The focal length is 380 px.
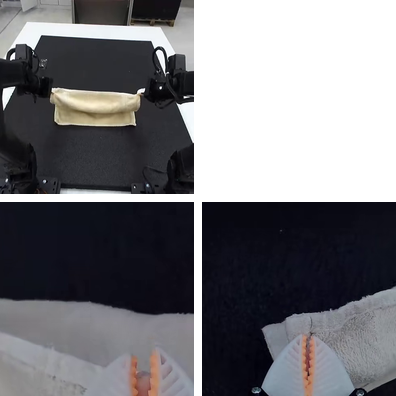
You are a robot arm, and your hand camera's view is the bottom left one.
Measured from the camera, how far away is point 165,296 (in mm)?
243

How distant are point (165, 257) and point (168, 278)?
1.6 centimetres

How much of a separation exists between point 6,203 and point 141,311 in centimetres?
24.0

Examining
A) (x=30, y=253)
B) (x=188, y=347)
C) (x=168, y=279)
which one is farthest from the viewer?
(x=30, y=253)

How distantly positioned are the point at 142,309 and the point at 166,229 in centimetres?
5.9

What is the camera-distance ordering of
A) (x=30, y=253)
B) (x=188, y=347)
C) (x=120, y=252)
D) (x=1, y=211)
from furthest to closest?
1. (x=1, y=211)
2. (x=30, y=253)
3. (x=120, y=252)
4. (x=188, y=347)

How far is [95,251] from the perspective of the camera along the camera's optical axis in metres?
0.29

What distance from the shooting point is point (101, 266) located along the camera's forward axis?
0.941 ft

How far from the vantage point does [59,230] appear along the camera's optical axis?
1.083 ft

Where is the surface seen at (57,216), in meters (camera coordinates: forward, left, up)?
(0.338, 0.037, 0.076)

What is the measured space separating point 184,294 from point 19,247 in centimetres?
19.4

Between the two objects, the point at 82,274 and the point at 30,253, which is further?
the point at 30,253

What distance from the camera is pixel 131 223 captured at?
27.8 cm

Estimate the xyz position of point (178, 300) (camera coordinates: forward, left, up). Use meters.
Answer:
(0.236, -0.052, -0.001)

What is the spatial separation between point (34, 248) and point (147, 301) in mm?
143

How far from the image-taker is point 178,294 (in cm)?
23.7

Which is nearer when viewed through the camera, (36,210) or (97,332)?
(97,332)

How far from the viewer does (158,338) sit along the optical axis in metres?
0.22

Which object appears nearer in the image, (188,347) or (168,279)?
(188,347)

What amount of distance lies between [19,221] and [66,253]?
0.10 m

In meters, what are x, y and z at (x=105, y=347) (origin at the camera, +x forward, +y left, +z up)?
(0.241, -0.005, -0.031)

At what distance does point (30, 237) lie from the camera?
357 mm

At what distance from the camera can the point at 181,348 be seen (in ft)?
0.68
